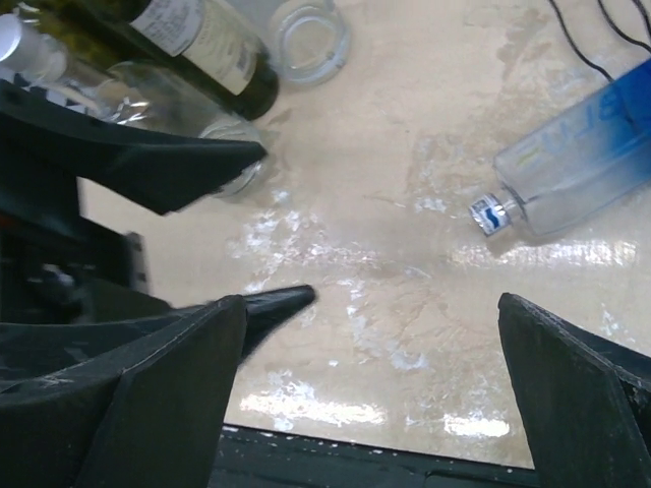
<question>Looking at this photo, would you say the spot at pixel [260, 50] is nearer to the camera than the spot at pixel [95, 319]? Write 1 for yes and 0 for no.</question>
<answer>0</answer>
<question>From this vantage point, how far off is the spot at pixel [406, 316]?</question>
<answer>40.7cm</answer>
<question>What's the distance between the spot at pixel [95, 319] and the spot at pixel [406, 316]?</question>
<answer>27.5cm</answer>
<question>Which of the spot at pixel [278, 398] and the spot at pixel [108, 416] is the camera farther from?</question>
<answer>The spot at pixel [278, 398]</answer>
